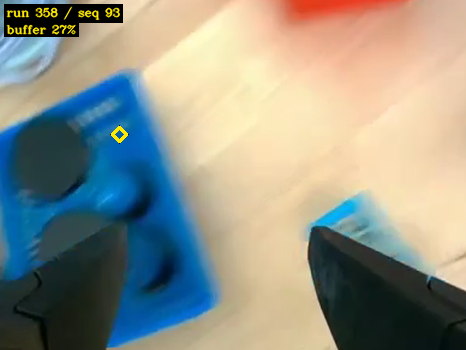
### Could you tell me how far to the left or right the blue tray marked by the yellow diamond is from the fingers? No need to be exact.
left: 5 cm

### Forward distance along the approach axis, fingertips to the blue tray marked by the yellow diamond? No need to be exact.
around 15 cm

